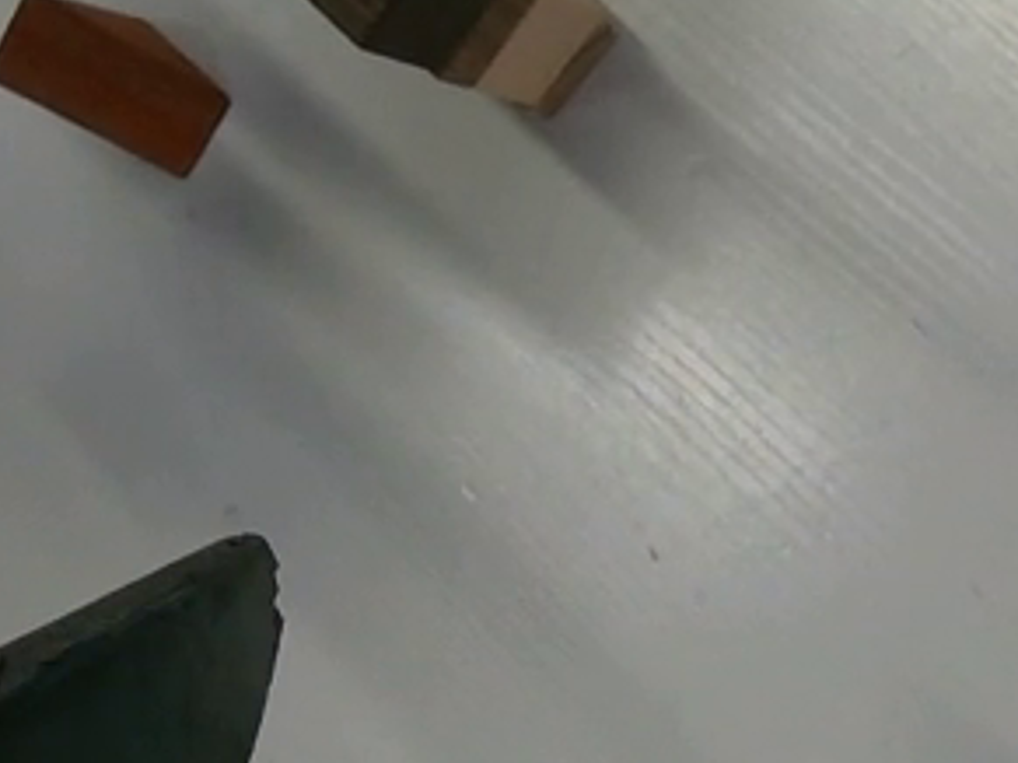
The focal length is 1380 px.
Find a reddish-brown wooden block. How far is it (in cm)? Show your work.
Pixel: (82, 61)
Edge pixels: (87, 126), (139, 23)
Apparent size = √((139 − 87)² + (126 − 23)²) = 115 px
Physical size ≈ 3.3 cm
Distance from the camera = focal length × physical size / apparent size = 1380 × 3.3 / 115 = 39.6 cm
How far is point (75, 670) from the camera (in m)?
0.105
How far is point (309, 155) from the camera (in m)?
0.388
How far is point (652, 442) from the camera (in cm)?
35.1
